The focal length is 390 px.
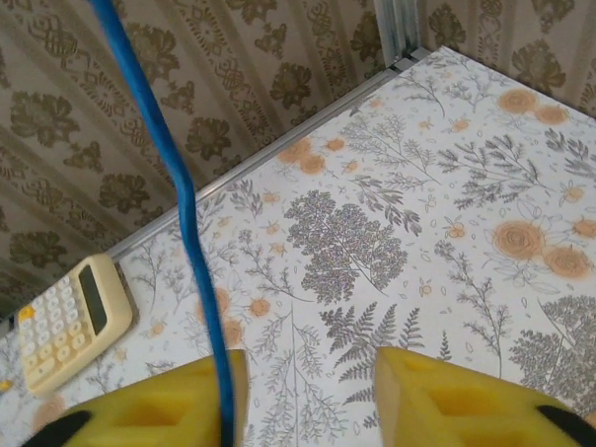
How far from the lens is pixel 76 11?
1.281ft

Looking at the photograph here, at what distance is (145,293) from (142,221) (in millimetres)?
172

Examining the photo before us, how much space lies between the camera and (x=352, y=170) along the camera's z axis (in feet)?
1.477

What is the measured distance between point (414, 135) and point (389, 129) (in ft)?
0.112

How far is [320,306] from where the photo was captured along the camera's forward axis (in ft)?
1.211

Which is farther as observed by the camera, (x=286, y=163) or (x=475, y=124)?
(x=286, y=163)

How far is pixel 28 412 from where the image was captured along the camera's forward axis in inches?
16.33

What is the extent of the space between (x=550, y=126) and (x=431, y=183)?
136mm

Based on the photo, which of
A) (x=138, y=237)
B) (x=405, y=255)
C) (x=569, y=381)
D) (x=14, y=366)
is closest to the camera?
(x=569, y=381)

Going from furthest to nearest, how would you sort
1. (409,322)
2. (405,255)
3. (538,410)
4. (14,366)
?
(14,366) → (405,255) → (409,322) → (538,410)

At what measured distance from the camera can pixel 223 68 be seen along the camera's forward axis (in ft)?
1.632

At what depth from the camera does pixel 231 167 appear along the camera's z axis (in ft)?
1.971

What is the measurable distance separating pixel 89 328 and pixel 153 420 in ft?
1.341

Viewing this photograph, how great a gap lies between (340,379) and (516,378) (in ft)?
0.443

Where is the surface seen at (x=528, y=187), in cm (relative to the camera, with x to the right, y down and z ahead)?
(22.2, -3.4, 36.3)

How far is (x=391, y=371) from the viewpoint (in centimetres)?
7.7

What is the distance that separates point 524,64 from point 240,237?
0.377 meters

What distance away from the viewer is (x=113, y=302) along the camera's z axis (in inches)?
16.88

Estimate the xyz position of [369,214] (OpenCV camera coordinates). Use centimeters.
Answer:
(7.6, -0.9, 40.8)

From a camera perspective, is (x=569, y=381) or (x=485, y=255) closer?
(x=569, y=381)

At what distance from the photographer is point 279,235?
433mm

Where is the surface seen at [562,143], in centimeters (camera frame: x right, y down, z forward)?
(26.7, -8.0, 37.7)

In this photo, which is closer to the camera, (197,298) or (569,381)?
(569,381)
